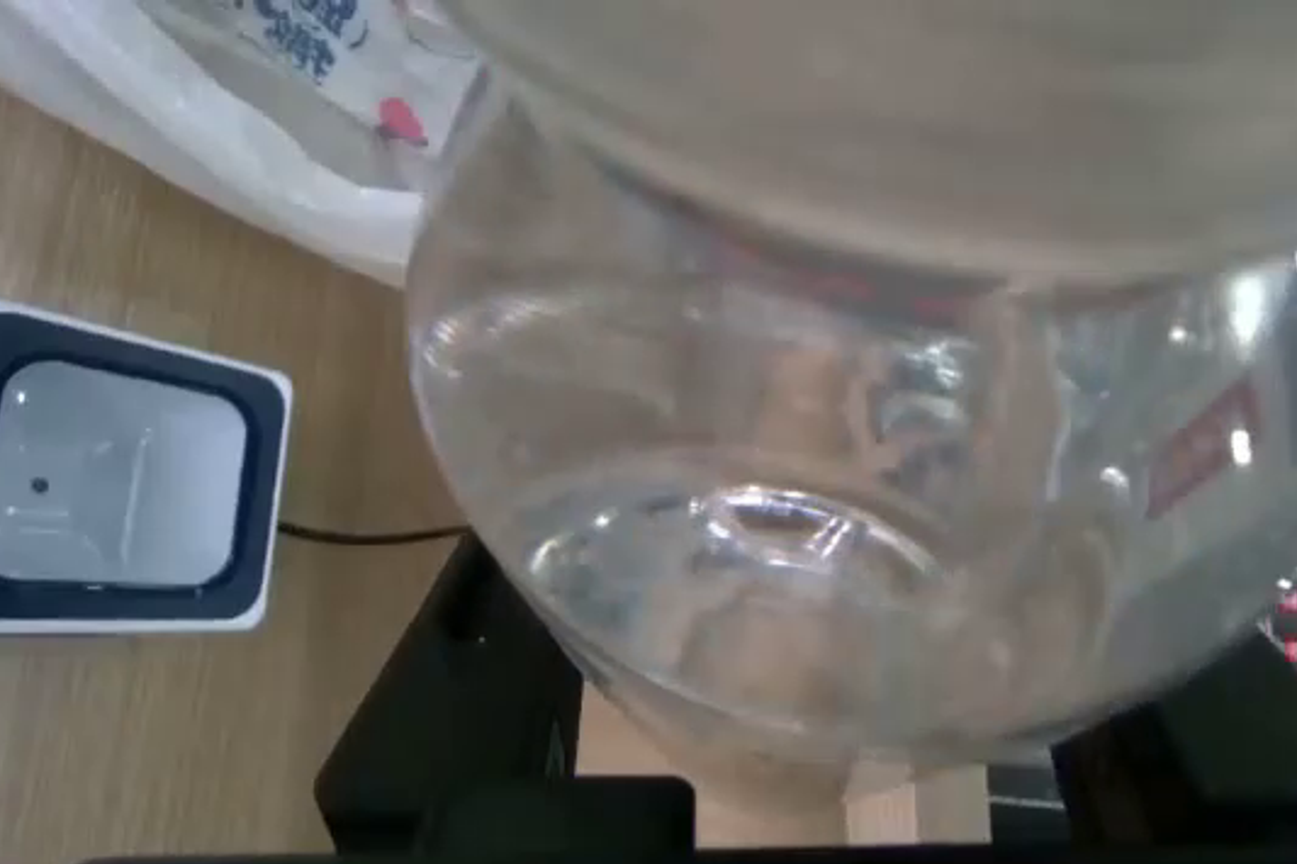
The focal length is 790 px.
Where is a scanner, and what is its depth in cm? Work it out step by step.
Location: (113, 500)
Opposite edges: (116, 332), (116, 631)
Apparent size = 631 - 332 = 299 px
Physical size: about 11.1 cm
Depth = focal length * physical size / apparent size = 790 * 11.1 / 299 = 29.3 cm
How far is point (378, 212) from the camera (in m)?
0.374
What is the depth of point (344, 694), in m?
0.376
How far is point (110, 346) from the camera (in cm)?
28.9
